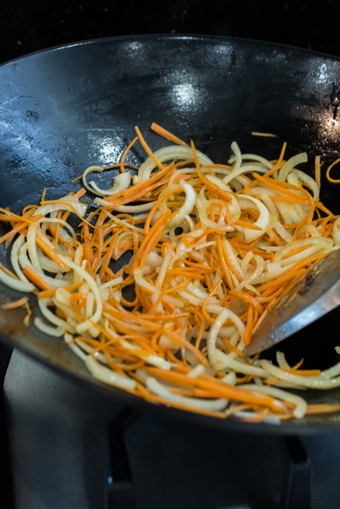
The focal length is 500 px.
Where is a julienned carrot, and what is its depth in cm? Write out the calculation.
Location: (158, 205)
Endpoints: (144, 232), (178, 187)
Size in pixels = sqrt((178 - 144)^2 + (232 - 187)^2) = 56 px
Physical size: about 4.4 cm
Distance = focal length * physical size / size in pixels = 500 * 4.4 / 56 = 39.3 cm
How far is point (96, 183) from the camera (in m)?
0.413
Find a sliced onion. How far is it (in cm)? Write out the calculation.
Location: (168, 156)
Endpoints: (134, 178), (199, 151)
Size in pixels = sqrt((199 - 134)^2 + (178 - 151)^2) = 70 px
Physical size: about 6.0 cm
Distance = focal length * physical size / size in pixels = 500 * 6.0 / 70 = 42.9 cm
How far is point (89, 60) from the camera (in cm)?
41.3
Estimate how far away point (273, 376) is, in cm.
31.4
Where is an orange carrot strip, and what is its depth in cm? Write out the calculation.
Location: (148, 148)
Endpoints: (134, 127), (161, 169)
Size in pixels = sqrt((161 - 134)^2 + (169 - 127)^2) = 50 px
Physical size: about 4.1 cm
Distance = focal length * physical size / size in pixels = 500 * 4.1 / 50 = 41.0 cm
